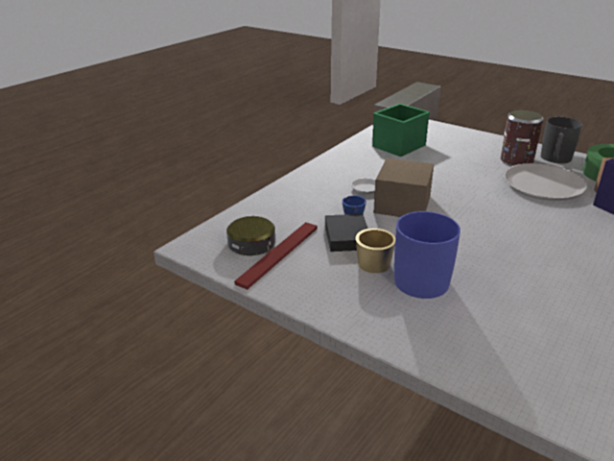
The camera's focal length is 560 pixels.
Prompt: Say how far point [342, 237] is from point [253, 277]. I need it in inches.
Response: 7

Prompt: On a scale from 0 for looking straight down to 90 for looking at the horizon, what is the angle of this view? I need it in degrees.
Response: 59

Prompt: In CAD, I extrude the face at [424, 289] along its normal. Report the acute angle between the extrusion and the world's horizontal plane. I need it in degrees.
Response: 5

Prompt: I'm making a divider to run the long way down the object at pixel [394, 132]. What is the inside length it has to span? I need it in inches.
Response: 4

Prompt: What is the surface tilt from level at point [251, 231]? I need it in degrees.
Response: 0

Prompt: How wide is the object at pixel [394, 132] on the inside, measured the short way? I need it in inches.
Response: 3

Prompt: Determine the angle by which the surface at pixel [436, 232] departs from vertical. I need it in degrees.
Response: 1

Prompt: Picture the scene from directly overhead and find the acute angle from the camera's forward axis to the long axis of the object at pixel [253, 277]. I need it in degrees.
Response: 32

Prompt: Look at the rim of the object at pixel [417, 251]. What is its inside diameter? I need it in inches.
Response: 4

